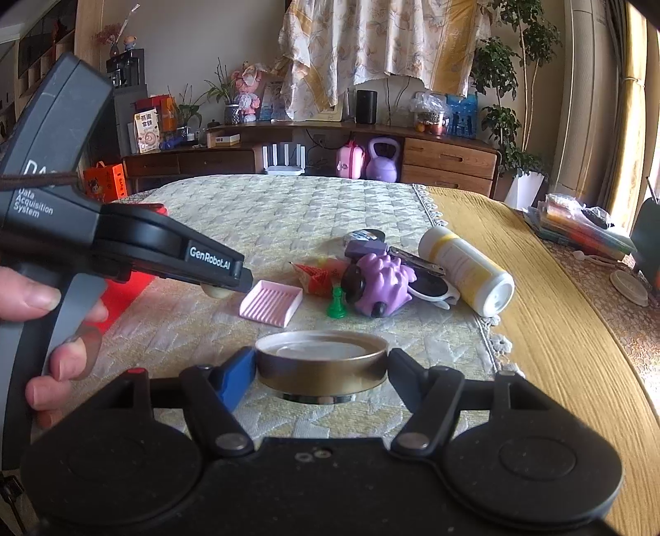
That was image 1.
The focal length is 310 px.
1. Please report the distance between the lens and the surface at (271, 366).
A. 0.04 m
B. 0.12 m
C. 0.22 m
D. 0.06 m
B.
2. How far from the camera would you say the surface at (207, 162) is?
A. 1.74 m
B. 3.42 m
A.
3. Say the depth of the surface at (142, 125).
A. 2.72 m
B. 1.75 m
B.
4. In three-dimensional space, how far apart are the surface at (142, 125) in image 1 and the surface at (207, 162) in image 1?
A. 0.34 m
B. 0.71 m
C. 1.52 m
B.
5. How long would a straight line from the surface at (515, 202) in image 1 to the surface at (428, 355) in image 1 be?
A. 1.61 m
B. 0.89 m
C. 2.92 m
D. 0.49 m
A.
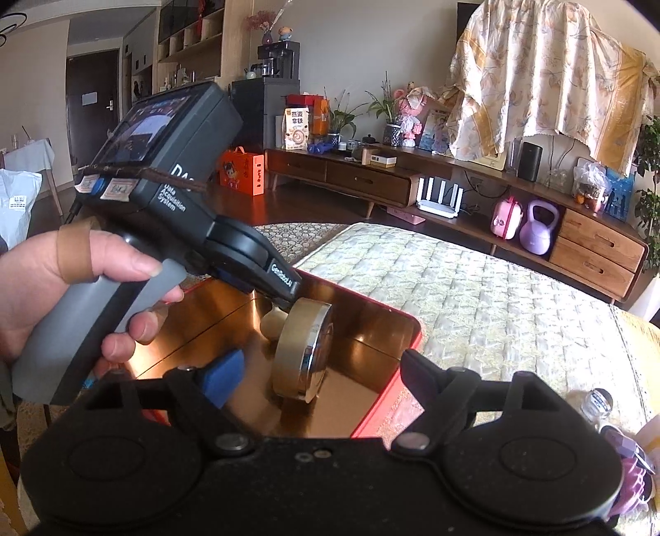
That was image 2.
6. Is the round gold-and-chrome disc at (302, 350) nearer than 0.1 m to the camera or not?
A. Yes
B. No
B.
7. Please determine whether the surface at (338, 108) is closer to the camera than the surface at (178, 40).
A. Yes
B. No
A.
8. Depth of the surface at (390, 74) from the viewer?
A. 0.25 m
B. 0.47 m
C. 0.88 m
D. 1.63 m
D.
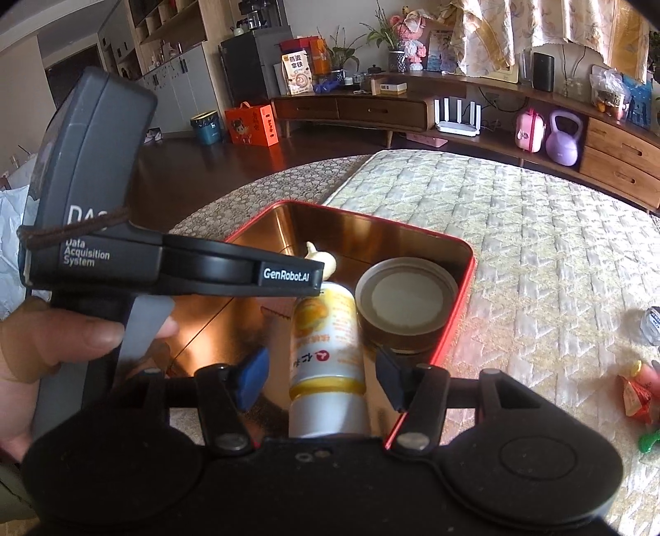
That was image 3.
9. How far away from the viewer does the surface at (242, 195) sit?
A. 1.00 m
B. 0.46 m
B.
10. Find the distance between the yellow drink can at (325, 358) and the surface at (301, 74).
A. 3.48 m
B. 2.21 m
B.
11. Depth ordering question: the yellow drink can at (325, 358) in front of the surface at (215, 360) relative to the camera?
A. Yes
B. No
A.
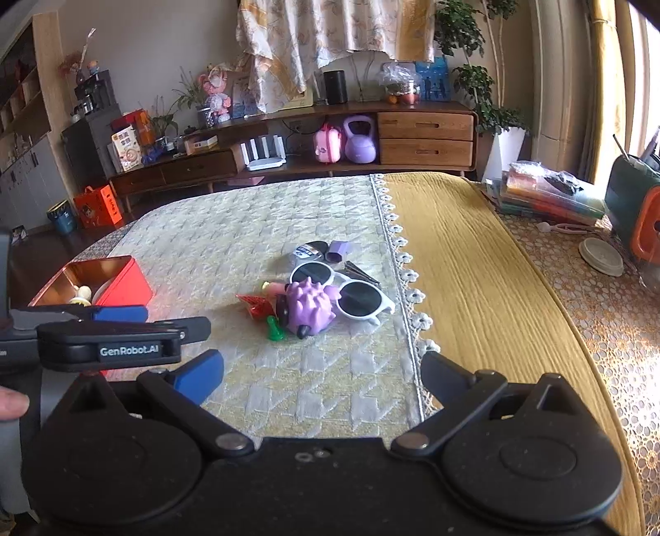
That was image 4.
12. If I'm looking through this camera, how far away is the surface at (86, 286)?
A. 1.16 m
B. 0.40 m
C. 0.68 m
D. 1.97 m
B.
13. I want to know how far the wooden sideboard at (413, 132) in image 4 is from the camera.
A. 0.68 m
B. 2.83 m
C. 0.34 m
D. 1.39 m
D.
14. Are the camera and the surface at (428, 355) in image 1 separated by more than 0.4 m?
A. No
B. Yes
A.
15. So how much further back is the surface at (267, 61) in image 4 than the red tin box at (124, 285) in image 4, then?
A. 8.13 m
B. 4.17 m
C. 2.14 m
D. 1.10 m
D.
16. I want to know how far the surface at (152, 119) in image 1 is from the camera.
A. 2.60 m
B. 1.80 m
B.
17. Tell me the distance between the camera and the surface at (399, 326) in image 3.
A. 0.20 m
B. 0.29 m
A.
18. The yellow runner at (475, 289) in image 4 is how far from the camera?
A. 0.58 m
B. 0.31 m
B.
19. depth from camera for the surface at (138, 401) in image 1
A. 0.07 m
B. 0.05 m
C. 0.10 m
A.
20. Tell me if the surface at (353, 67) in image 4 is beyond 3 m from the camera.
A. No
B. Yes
A.
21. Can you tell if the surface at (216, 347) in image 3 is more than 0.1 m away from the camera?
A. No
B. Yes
B.
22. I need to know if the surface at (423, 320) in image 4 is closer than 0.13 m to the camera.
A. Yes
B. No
B.
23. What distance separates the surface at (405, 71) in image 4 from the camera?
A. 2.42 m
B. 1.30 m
B.
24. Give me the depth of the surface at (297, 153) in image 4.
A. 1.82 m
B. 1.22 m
A.
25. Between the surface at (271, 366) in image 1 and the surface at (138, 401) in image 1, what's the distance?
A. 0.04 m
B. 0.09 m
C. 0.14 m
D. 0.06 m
D.
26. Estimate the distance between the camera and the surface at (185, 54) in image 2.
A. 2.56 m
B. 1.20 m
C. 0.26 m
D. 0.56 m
A.
